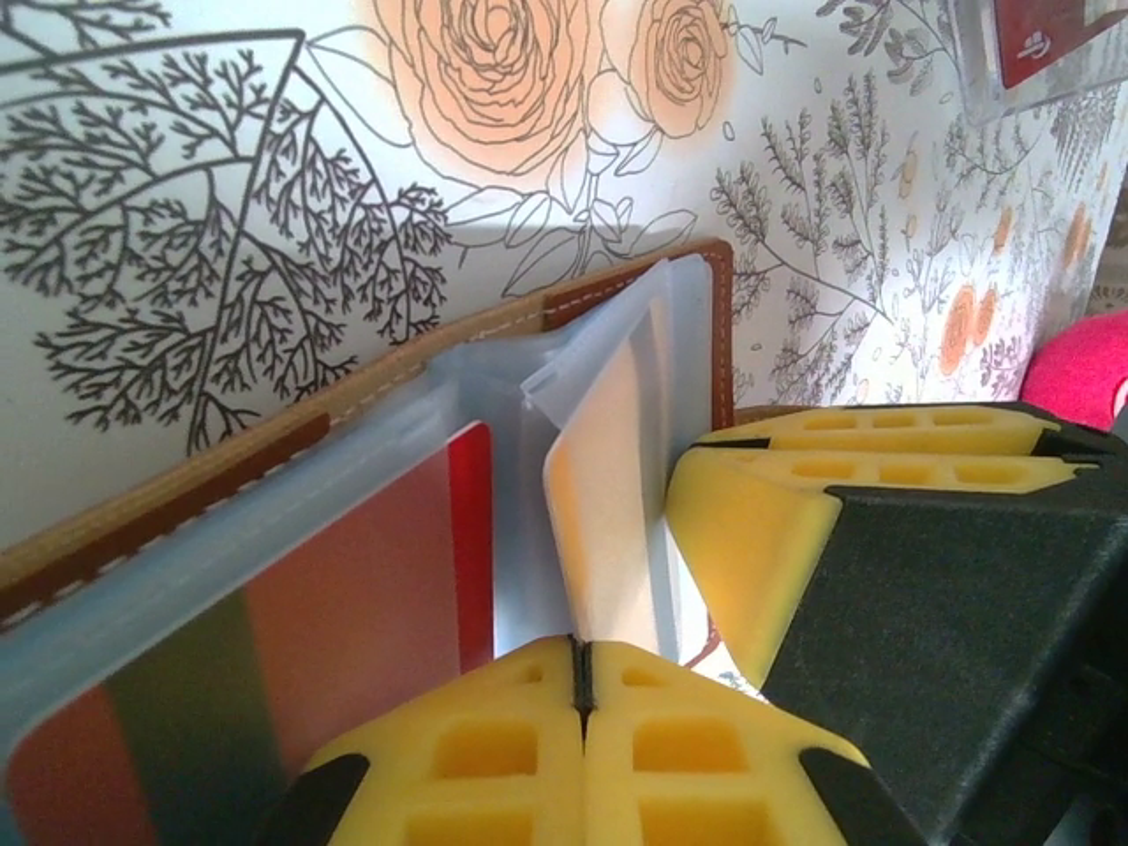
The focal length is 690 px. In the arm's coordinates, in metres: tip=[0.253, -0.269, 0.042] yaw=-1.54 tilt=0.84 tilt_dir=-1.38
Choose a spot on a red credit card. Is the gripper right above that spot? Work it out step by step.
Red credit card: at (1040, 30)
Going straight down, the gripper lands at: (517, 636)
Offset right in the picture: about 0.210 m
Offset up in the picture: about 0.105 m
Picture right, in the arm's axes = (cos(yaw), sin(yaw)) = (cos(-1.54), sin(-1.54)) = (0.031, -1.000)
Picture up, in the arm's axes = (-sin(yaw), cos(yaw)) = (1.000, 0.031)
Move = offset right * picture right + offset up * picture up = 0.210 * (0.031, -1.000) + 0.105 * (1.000, 0.031) = (0.112, -0.207) m
Target = tip + move = (0.253, -0.269) + (0.112, -0.207) = (0.365, -0.476) m
Distance to move = sqrt(0.112^2 + (-0.207)^2) = 0.235 m
Lined up (within 0.02 m)? 0.235 >= 0.02, so no
